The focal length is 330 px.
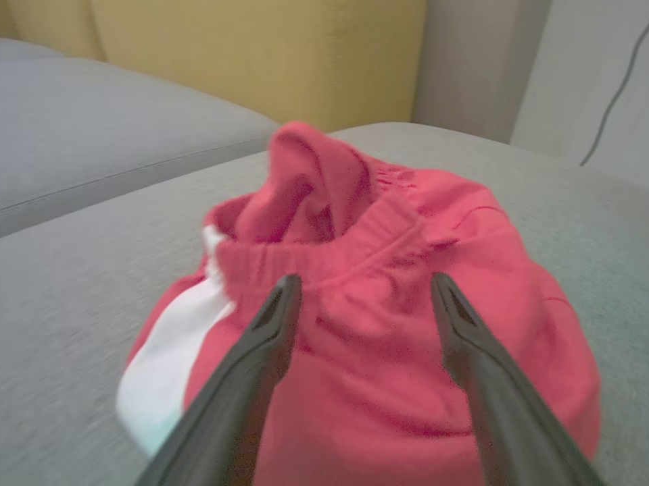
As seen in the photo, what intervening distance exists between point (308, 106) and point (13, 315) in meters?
0.585

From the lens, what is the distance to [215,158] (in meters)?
0.530

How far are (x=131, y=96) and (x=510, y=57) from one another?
2.557ft

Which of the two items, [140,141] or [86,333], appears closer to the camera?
[86,333]

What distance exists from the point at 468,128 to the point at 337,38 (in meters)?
0.376

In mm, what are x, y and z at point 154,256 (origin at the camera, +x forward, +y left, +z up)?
(221, 107, -9)

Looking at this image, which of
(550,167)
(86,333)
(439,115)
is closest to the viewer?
(86,333)

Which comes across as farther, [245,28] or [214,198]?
[245,28]

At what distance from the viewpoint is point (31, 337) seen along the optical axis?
0.562ft

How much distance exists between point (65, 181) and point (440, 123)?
74.2 cm

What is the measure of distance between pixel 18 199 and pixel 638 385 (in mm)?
583

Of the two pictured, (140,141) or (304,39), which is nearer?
(140,141)

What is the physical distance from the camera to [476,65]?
2.289 feet

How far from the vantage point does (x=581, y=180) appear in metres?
0.340

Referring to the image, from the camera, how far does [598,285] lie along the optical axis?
204mm

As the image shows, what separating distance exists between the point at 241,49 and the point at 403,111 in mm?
374

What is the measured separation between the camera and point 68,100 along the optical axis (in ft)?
2.163

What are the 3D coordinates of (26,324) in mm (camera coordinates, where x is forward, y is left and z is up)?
(179, 152, -42)

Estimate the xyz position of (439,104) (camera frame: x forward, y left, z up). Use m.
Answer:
(0.786, -0.280, 0.338)

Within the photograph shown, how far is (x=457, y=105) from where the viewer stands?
0.760 meters

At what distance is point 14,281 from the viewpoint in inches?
8.34

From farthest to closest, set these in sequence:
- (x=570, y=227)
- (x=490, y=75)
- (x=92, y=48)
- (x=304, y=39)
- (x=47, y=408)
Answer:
1. (x=92, y=48)
2. (x=490, y=75)
3. (x=304, y=39)
4. (x=570, y=227)
5. (x=47, y=408)

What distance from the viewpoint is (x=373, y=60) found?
25.08 inches
